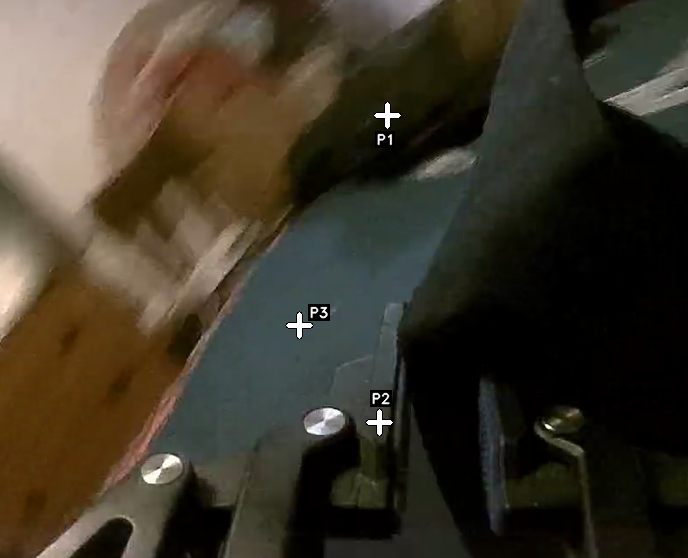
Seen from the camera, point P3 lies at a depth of 73.2 cm.
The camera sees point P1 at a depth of 86.3 cm.
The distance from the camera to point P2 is 9.9 cm.
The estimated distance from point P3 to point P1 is 38.1 cm.
